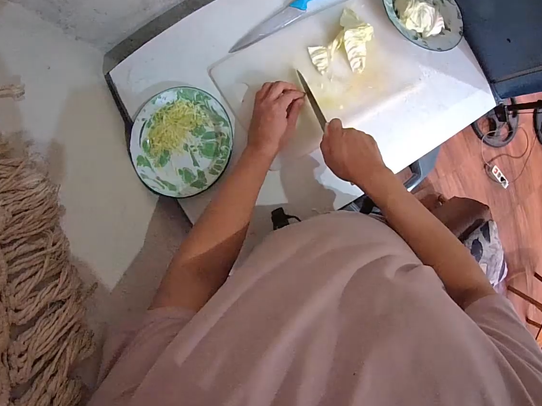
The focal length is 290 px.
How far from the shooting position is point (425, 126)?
57.4cm

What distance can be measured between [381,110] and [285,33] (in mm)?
258

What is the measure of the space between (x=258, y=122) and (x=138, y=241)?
28.9cm

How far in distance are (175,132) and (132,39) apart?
0.34m

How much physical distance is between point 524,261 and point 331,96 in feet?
6.81

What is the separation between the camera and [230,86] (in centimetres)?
55.6

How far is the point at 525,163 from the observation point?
54.14 inches

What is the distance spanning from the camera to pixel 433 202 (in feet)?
4.64

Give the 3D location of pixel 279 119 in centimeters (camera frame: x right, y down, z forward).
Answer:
(1.4, -14.5, 49.7)

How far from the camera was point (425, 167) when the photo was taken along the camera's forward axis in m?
0.60

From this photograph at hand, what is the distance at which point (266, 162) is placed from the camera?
0.51 metres

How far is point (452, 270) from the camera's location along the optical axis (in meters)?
0.35

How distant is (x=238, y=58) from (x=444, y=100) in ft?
1.54

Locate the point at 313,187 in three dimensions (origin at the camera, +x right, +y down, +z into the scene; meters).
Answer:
(0.085, -0.031, 0.589)

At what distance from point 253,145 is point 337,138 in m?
0.15

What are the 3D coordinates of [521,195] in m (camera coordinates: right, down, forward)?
(1.621, -0.040, 1.400)

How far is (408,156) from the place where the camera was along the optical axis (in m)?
0.59

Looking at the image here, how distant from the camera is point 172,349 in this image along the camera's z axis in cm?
21.4
